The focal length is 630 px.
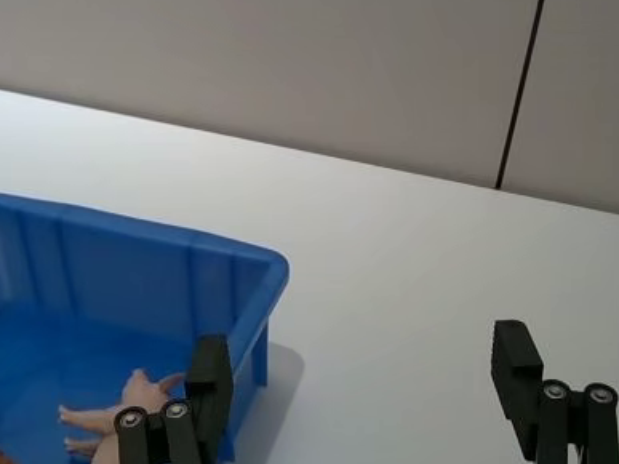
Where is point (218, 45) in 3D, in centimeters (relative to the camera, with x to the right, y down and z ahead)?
(-7.8, -16.0, 53.4)

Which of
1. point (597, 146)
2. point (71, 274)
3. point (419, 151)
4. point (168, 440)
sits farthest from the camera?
point (419, 151)

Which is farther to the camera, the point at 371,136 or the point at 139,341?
the point at 371,136

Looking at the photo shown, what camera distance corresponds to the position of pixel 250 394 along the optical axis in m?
0.321

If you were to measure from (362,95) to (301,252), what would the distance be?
15.8 cm

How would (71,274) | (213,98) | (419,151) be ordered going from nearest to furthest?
1. (71,274)
2. (419,151)
3. (213,98)

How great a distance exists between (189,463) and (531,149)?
0.420 metres

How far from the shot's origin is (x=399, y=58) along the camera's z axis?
488 millimetres

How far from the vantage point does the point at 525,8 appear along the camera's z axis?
43.7 centimetres

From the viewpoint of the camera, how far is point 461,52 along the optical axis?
468 mm

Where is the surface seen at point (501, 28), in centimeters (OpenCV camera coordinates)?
(14.2, -15.1, 44.9)

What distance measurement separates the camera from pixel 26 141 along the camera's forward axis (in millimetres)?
542

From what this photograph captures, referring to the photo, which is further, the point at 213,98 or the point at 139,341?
the point at 213,98

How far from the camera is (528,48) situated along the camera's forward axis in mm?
455

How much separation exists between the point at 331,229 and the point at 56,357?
19.9cm

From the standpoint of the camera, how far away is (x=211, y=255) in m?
0.316

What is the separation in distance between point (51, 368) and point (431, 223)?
0.883 ft

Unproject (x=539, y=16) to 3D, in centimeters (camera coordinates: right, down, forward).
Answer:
(16.6, -15.6, 43.6)

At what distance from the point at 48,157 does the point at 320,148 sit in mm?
226

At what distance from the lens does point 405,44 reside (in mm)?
480

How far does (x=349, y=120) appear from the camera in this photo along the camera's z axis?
53.1 centimetres

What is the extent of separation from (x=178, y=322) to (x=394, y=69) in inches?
10.57

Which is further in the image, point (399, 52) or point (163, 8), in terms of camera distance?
point (163, 8)
